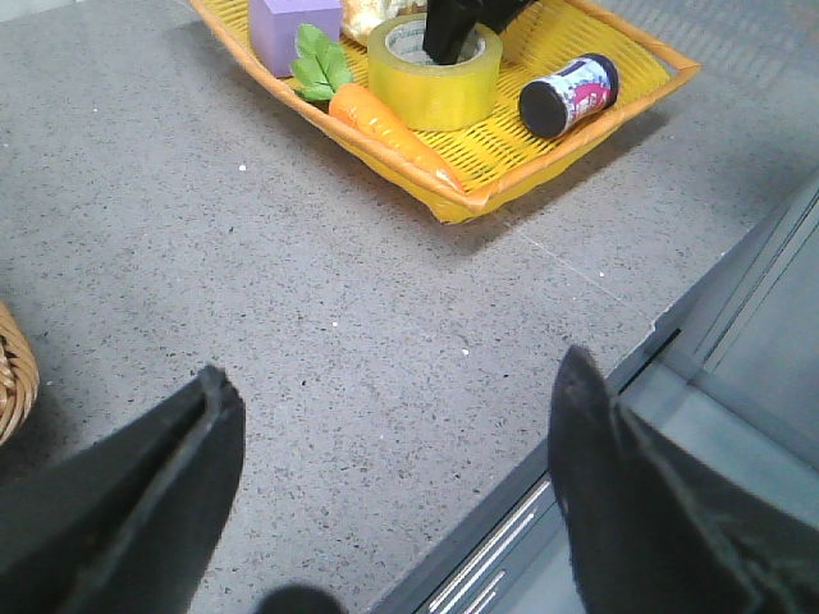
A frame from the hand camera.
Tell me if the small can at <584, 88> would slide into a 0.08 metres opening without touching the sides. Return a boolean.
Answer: True
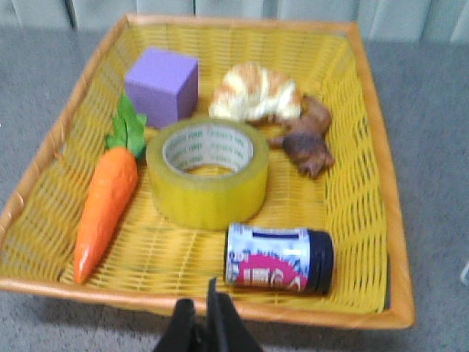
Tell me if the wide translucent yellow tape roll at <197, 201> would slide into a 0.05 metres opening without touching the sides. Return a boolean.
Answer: False
